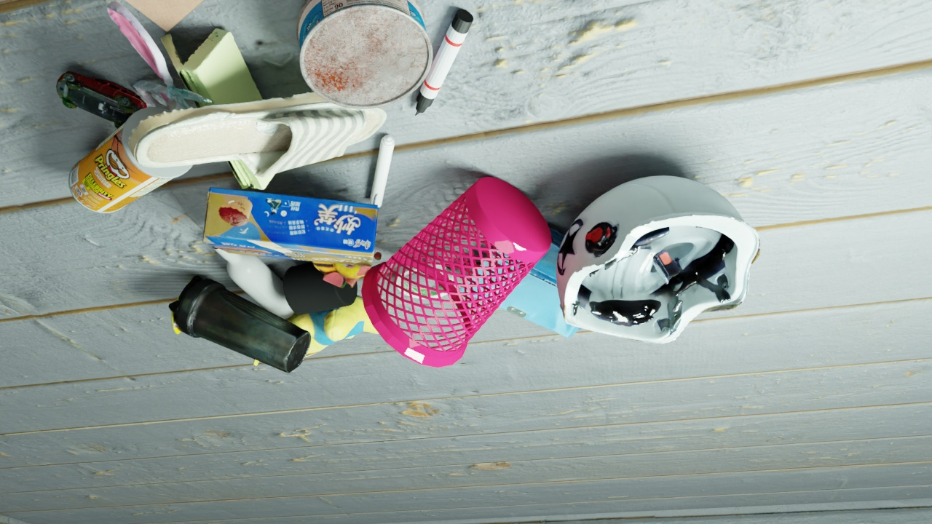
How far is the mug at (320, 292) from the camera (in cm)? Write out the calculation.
Opposite edges: (283, 288), (357, 289)
Actual size parallel to the image plane ≈ 11.8 cm
Size in the image = √((357 − 283)² + (289 − 288)²) = 74 px
Focal length ≈ 670 px
Distance = focal length × actual size / size in the image = 670 × 11.8 / 74 = 106.8 cm
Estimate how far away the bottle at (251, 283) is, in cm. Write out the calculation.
Opposite edges: (217, 249), (290, 317)
Actual size parallel to the image plane ≈ 15.6 cm
Size in the image = √((290 − 217)² + (317 − 249)²) = 100 px
Distance = focal length × actual size / size in the image = 670 × 15.6 / 100 = 104.5 cm
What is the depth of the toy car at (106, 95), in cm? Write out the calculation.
Opposite edges: (63, 73), (146, 107)
Actual size parallel to the image plane ≈ 10.0 cm
Size in the image = √((146 − 63)² + (107 − 73)²) = 90 px
Distance = focal length × actual size / size in the image = 670 × 10.0 / 90 = 74.4 cm
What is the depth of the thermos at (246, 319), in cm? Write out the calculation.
Opposite edges: (170, 303), (306, 353)
Actual size parallel to the image plane ≈ 22.8 cm
Size in the image = √((306 − 170)² + (353 − 303)²) = 145 px
Distance = focal length × actual size / size in the image = 670 × 22.8 / 145 = 105.4 cm
